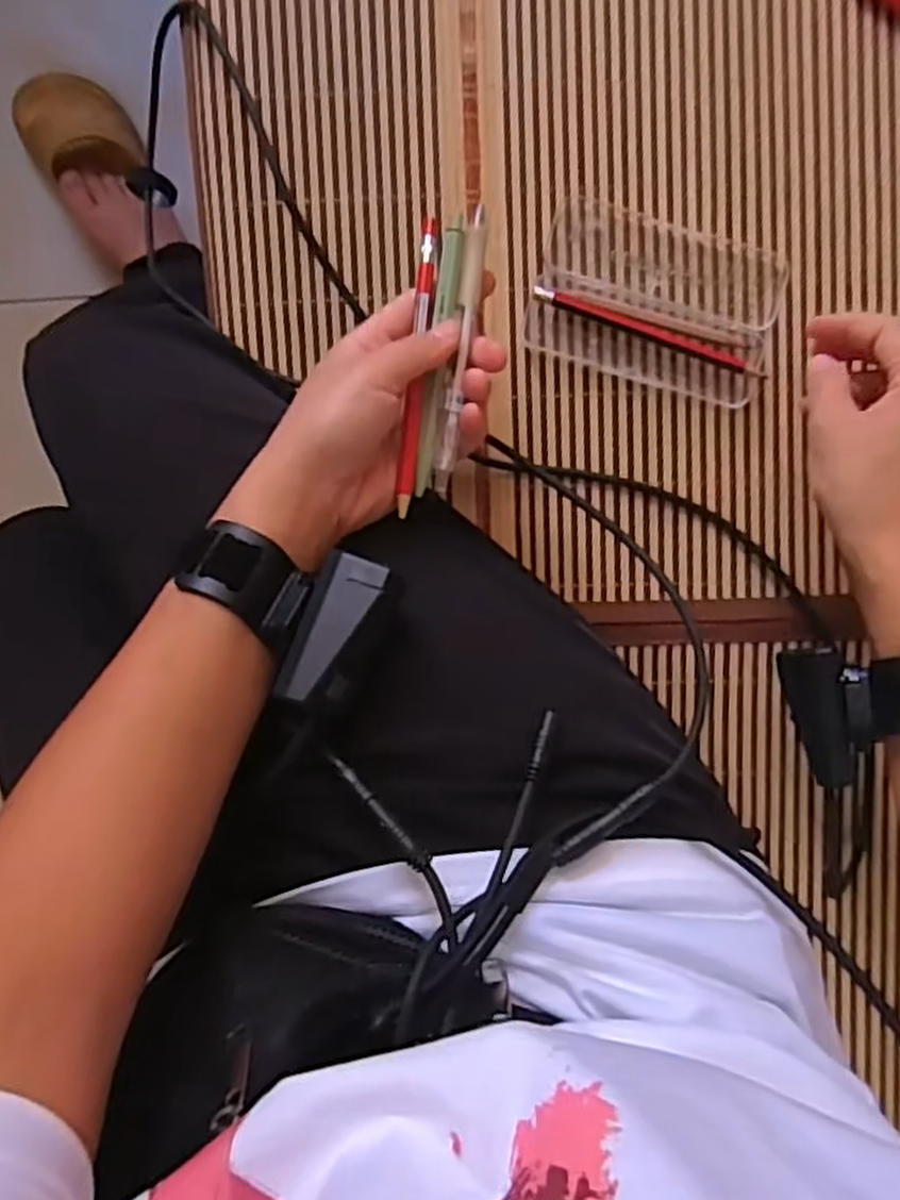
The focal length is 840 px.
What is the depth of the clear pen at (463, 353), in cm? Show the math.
Edge pixels: (481, 205), (442, 495)
Actual size parallel to the image plane ≈ 14.5 cm
Size in pixels = √((481 − 442)² + (495 − 205)²) = 293 px
Depth = focal length × actual size ÷ size in pixels = 840 × 14.5 ÷ 293 = 41.6 cm
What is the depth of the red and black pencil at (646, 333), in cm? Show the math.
Edge pixels: (534, 288), (750, 367)
Actual size parallel to the image plane ≈ 13.0 cm
Size in pixels = √((750 − 534)² + (367 − 288)²) = 230 px
Depth = focal length × actual size ÷ size in pixels = 840 × 13.0 ÷ 230 = 47.5 cm
